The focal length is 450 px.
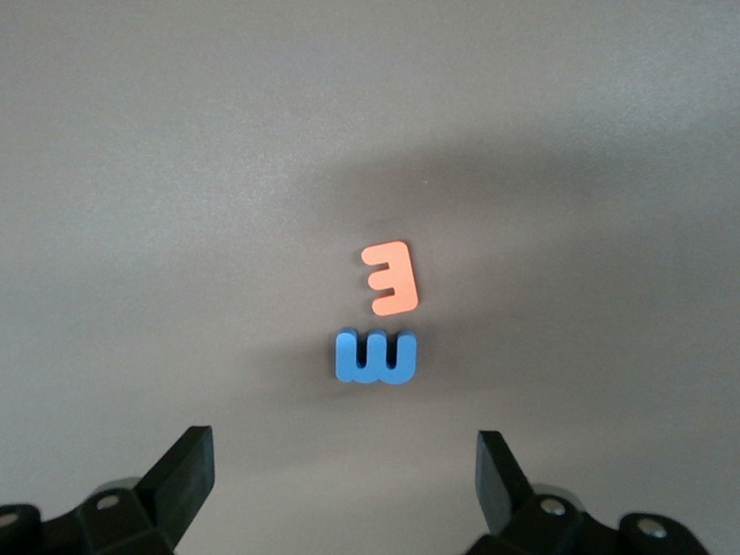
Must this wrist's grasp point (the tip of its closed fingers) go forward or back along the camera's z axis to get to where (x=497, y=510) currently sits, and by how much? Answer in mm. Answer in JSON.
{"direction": "back", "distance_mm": 40}

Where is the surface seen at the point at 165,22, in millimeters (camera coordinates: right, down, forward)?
(-87, -109, 185)

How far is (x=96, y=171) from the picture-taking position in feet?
0.66

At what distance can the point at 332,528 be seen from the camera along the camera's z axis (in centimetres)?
23.6

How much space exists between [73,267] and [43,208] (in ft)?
0.10

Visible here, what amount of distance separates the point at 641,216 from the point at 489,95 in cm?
8.5

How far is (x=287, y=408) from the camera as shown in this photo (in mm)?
222

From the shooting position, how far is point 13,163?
0.20 m

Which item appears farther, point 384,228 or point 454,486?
point 454,486

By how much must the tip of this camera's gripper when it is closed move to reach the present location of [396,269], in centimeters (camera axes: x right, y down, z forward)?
(2.0, -6.8, 3.3)

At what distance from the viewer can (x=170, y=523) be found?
120 millimetres

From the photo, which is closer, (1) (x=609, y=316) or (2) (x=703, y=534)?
(1) (x=609, y=316)

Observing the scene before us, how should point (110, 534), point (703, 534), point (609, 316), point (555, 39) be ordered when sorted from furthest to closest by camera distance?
point (703, 534) > point (609, 316) > point (555, 39) > point (110, 534)

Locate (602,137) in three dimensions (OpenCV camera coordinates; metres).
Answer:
(0.097, -0.062, 0.188)

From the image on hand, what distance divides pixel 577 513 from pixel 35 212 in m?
0.24

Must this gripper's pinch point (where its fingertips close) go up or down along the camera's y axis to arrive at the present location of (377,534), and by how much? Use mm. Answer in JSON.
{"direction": "down", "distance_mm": 72}

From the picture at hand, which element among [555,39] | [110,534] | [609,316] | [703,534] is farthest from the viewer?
[703,534]

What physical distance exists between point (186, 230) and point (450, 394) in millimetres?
146

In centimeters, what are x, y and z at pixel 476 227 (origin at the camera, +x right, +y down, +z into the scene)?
(4.6, -2.5, 19.9)

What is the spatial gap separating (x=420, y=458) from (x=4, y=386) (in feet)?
0.70

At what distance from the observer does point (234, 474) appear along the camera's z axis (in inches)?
9.10

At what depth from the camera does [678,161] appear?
189 millimetres

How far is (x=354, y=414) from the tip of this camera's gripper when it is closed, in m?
0.06

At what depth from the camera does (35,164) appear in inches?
7.89

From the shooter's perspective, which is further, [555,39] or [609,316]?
[609,316]

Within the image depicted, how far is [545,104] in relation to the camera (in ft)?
0.61

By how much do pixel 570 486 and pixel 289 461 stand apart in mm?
143
